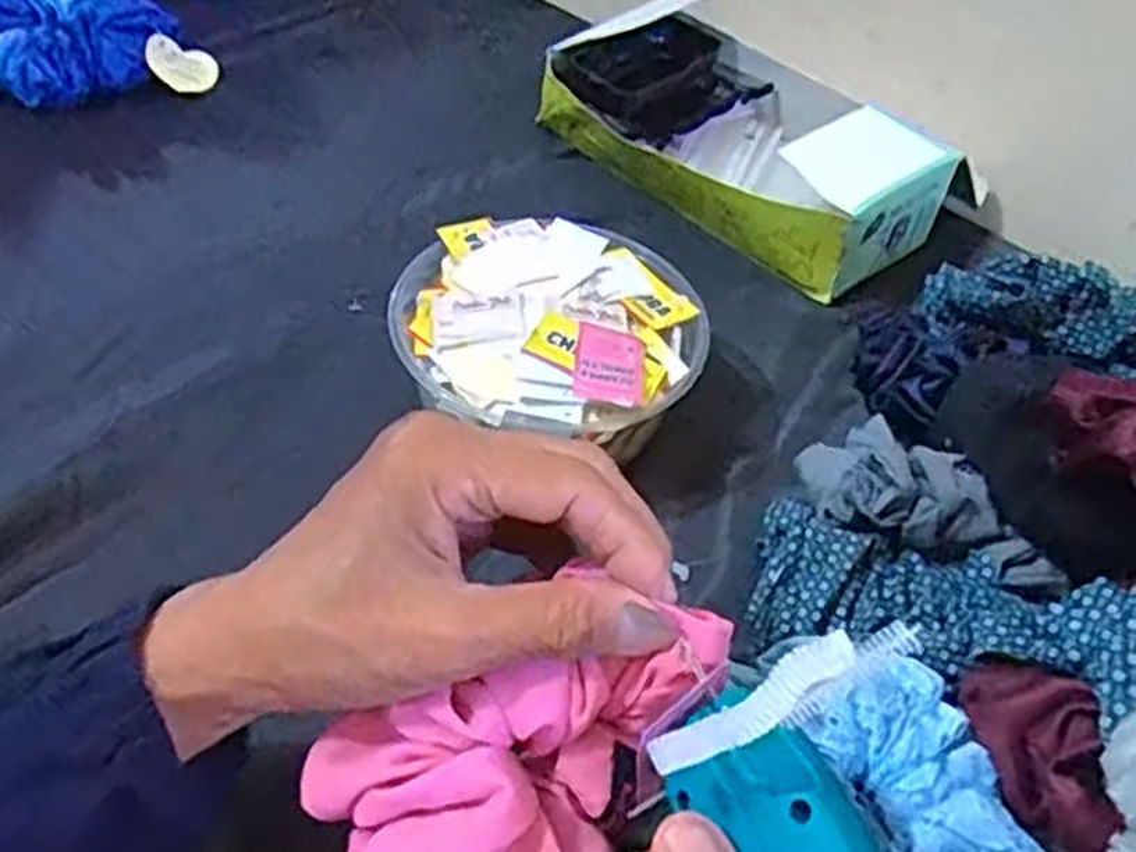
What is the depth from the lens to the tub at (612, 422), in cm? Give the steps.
Edges: (389, 340), (711, 340)
Real span across the view ≈ 15.5 cm
Span in the image = 711 - 389 = 322 px
Focal length ≈ 990 px
Distance from the camera = focal length · real span / span in the image = 990 · 15.5 / 322 = 47.7 cm
